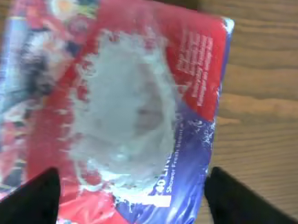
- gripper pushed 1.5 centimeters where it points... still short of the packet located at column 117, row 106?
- yes
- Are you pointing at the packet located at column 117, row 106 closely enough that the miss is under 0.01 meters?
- no
